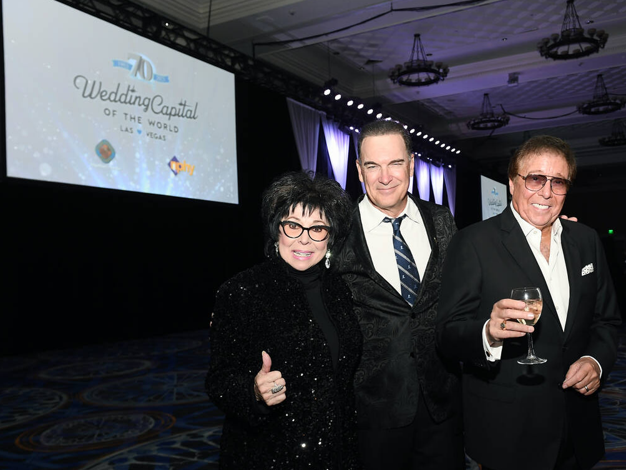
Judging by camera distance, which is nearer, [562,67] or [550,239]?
[550,239]

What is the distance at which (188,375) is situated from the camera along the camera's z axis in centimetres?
544

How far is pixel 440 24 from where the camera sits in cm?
909

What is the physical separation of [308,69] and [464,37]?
2768 mm

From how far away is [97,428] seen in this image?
151 inches

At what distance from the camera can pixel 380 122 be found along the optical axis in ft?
6.29

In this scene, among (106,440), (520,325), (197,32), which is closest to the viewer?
(520,325)

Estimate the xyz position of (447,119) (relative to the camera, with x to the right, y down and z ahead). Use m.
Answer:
(3.47, -2.98, 14.98)

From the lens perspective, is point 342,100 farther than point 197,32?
Yes

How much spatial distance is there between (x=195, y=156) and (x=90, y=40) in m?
1.64

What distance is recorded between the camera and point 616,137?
47.5ft

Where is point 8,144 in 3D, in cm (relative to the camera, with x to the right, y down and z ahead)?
(-257, -76, 494)

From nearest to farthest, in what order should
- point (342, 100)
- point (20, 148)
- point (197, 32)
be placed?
point (20, 148)
point (197, 32)
point (342, 100)

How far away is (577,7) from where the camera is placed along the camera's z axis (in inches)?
339

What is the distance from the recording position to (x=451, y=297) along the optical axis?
5.39 feet

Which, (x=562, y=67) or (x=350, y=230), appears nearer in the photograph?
(x=350, y=230)

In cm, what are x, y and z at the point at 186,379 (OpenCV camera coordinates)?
(-114, 131, 527)

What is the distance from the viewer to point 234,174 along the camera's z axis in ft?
24.2

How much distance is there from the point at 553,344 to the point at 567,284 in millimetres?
189

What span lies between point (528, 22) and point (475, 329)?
898 centimetres

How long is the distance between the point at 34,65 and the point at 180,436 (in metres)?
3.61

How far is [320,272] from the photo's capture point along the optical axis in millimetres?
1730

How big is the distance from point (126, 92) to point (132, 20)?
6.34 feet
